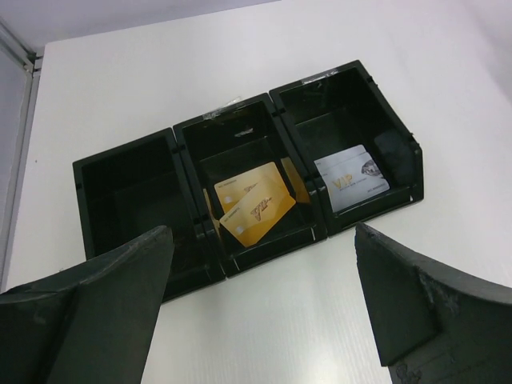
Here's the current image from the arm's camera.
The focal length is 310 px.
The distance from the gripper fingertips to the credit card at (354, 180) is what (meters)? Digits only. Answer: 0.276
